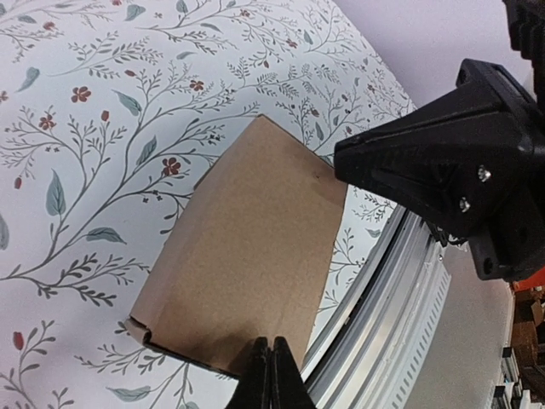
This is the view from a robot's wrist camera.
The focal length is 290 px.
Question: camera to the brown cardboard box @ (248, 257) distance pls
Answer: roughly 10.4cm

